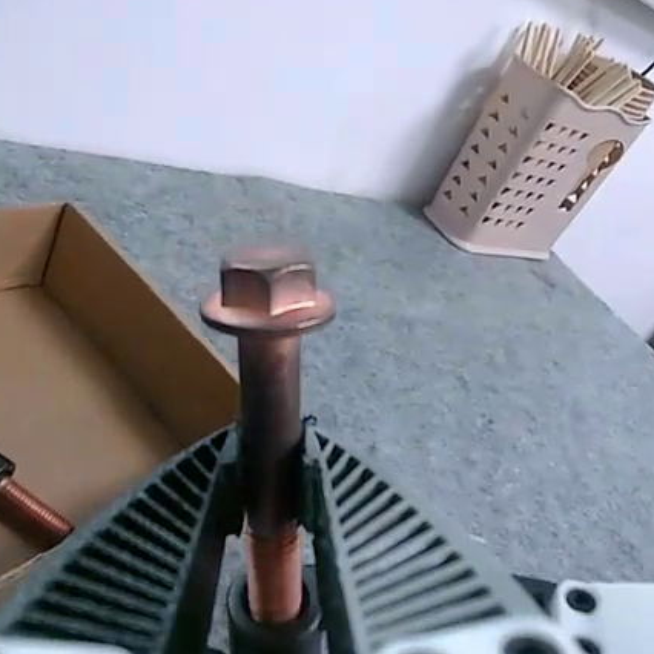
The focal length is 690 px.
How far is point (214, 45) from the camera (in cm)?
46.6
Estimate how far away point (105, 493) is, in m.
0.28
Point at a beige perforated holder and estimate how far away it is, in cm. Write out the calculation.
Position in the image: (545, 163)
Edges: (487, 252), (575, 97)
Apparent span = sqrt((575 - 487)^2 + (252 - 97)^2) = 178 px
Physical span ≈ 15.1 cm
Distance = focal length * physical span / apparent span = 690 * 15.1 / 178 = 58.5 cm
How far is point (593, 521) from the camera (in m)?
0.41
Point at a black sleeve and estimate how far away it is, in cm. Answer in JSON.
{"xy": [269, 645], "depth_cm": 12.6}
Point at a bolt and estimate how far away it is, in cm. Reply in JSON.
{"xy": [269, 386], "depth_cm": 11.4}
